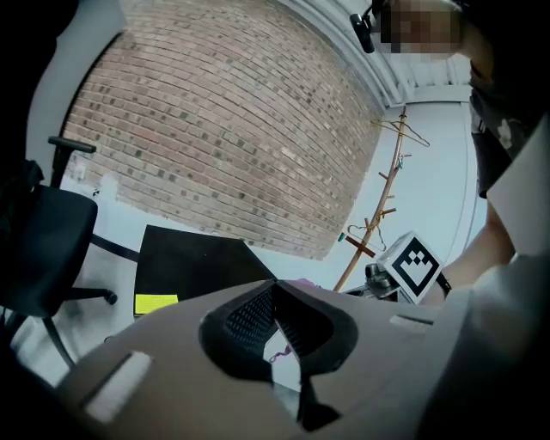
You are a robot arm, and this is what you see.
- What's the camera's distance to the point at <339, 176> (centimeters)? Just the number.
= 111.2
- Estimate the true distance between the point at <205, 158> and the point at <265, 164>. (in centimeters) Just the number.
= 36.8
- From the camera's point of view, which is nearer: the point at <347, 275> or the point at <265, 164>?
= point at <347, 275>
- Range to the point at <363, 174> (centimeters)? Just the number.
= 126.8
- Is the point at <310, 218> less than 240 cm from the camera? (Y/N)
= Y
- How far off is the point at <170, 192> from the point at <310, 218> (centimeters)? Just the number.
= 106.4
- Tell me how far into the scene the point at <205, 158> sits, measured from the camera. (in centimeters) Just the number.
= 65.6
